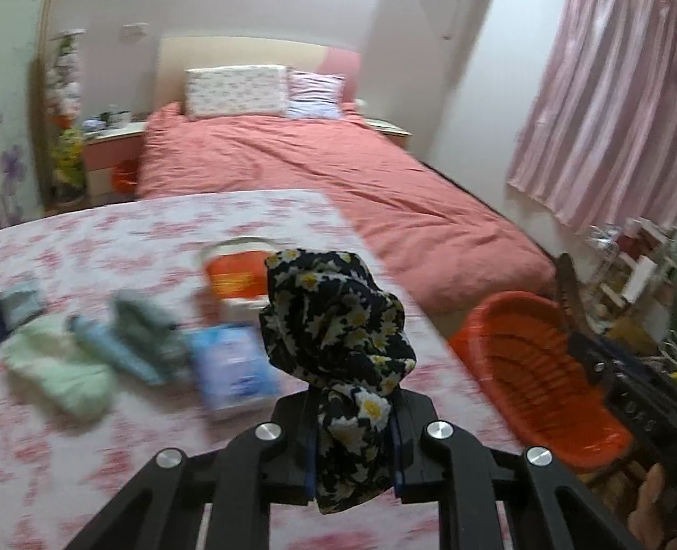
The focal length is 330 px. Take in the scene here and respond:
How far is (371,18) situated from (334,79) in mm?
655

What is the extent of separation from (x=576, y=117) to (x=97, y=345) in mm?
2767

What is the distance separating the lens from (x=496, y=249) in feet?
3.547

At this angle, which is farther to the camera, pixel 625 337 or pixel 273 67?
pixel 273 67

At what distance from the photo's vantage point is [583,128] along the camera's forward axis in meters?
1.686

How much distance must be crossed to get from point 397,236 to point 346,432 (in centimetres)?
93.7

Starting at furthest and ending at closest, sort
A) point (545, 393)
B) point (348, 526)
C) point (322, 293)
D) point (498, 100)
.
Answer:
1. point (498, 100)
2. point (545, 393)
3. point (348, 526)
4. point (322, 293)

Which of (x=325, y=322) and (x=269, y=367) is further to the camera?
(x=269, y=367)

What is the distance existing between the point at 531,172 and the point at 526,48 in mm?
1156

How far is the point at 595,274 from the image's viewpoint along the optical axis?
5.483ft

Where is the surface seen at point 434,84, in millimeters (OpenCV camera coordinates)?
(880, -1819, 2622)

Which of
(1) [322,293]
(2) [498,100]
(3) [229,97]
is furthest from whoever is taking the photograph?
(2) [498,100]

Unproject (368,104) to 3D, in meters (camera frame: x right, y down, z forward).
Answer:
(0.233, -1.451, 2.495)

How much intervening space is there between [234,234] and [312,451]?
0.355m

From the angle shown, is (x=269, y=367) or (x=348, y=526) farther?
(x=269, y=367)

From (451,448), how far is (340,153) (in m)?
1.654

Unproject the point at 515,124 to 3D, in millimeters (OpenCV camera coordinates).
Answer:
(1463, -1292, 2247)

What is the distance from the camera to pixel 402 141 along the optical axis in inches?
96.78

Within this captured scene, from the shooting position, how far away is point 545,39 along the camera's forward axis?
175.0cm

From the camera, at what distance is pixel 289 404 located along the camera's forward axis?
90 millimetres

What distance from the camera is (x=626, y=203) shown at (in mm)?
1506

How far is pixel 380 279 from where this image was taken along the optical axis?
0.377 m

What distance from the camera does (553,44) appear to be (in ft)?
5.360
